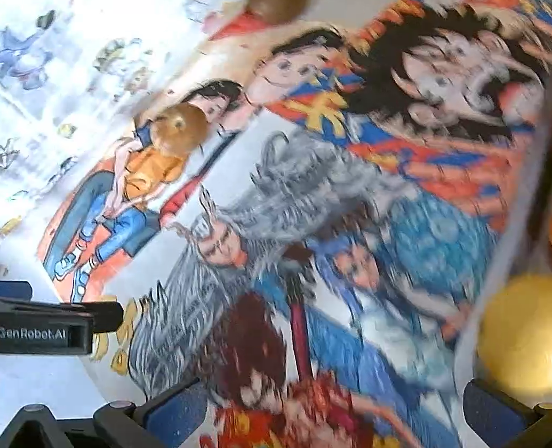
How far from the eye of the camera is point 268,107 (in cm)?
32.9

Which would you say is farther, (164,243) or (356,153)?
(164,243)

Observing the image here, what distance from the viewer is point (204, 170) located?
0.33m

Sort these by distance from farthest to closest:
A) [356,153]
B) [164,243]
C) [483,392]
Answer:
1. [164,243]
2. [356,153]
3. [483,392]

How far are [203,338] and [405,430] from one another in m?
0.14

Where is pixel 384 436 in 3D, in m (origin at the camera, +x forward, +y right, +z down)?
(0.183, 0.055, 0.112)

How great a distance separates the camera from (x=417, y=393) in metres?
0.19

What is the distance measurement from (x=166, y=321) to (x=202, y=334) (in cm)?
3.3

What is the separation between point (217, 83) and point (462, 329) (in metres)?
0.33

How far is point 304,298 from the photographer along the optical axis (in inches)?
9.20

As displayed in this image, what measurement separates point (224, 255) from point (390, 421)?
0.16 m

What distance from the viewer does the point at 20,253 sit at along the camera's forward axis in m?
0.37

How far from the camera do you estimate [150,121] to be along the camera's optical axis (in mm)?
402

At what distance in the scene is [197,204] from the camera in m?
0.32

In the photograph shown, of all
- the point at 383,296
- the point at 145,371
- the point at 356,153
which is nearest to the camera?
the point at 383,296

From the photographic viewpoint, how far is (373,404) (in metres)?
0.19

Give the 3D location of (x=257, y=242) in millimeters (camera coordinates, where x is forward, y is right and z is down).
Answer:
(272, -12, 13)

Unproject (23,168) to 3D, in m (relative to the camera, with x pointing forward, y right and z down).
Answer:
(0.310, -0.232, -0.059)

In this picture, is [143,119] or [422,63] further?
[143,119]

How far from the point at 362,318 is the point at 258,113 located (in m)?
0.21

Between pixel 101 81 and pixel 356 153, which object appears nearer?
pixel 356 153

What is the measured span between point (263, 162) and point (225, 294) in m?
0.10

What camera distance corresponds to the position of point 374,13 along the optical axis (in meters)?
0.36
